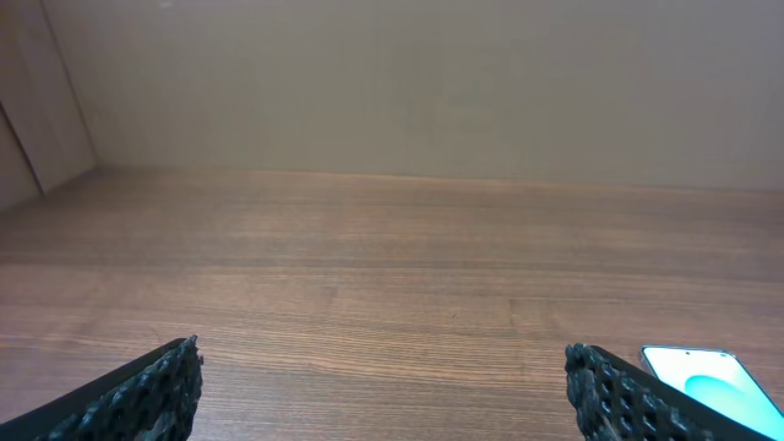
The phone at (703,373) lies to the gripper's right.
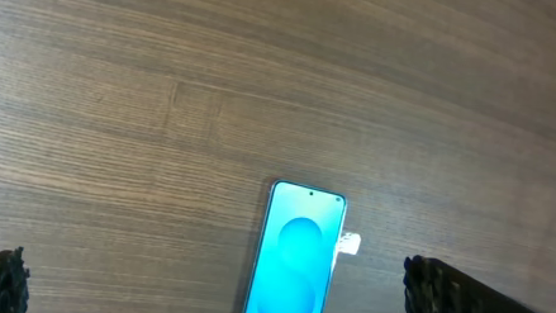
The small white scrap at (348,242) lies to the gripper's right.
